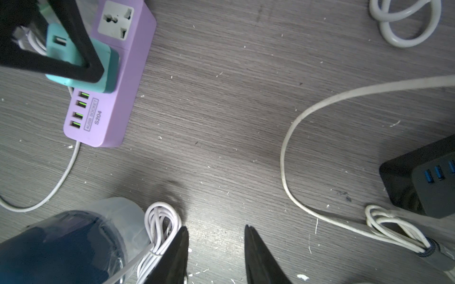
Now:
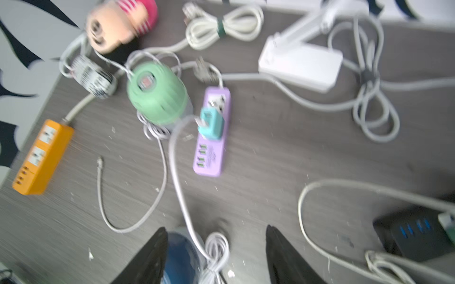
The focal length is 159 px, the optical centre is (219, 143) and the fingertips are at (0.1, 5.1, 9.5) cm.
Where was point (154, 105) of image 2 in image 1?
out of view
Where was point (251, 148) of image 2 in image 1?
[212, 71]
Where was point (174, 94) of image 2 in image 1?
out of view
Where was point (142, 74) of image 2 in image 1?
out of view
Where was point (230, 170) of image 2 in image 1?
[181, 108]
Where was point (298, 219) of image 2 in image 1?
[279, 173]
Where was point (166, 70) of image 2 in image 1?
out of view
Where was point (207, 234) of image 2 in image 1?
[149, 204]
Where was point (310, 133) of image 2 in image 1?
[303, 40]
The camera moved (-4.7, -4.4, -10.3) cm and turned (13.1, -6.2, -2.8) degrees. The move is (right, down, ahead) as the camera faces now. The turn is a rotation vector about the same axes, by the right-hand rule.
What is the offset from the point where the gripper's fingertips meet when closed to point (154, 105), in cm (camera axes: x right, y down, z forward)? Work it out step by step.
Same point in image 1: out of view, so can't triangulate
Depth ≈ 24.1 cm
Right of the camera ≈ -9.8 cm
Down from the camera ≈ -5.4 cm
From the fingertips = (right, down, depth) − fingertips = (-9.8, -5.4, 24.1) − (0.1, 5.1, 9.5) = (-9.9, -10.5, 14.6) cm
Would the fingertips close on that exact spot? no
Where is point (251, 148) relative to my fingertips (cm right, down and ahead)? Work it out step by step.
Same point in image 1: (212, 71)
Lens distortion: small, but non-square pixels can throw off triangulation
Depth ≈ 30.8 cm
Right of the camera = (x − centre x) × depth ÷ focal length = (251 − 219) × 30.8 ÷ 159 = 6.2 cm
Down from the camera = (y − centre y) × depth ÷ focal length = (148 − 143) × 30.8 ÷ 159 = 1.0 cm
From the fingertips = (right, down, depth) − fingertips = (6.2, 1.0, 30.8) − (0.1, 5.1, 9.5) = (6.1, -4.1, 21.3) cm
Would the fingertips close on that exact spot? no
